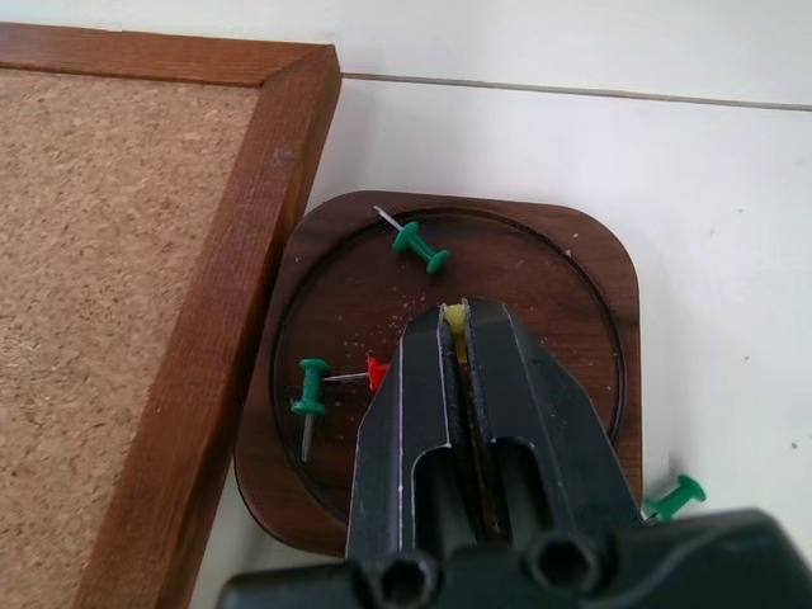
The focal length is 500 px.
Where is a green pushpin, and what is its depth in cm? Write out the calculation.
Pixel: (407, 240)
Edge pixels: (374, 208), (441, 267)
Size in the image = √((441 - 374)² + (267 - 208)²) = 89 px
Real size ≈ 2.5 cm
Depth = focal length × real size / size in the image = 500 × 2.5 / 89 = 14.0 cm
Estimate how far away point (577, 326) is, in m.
0.13
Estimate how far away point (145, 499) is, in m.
0.11
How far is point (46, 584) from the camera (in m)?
0.11
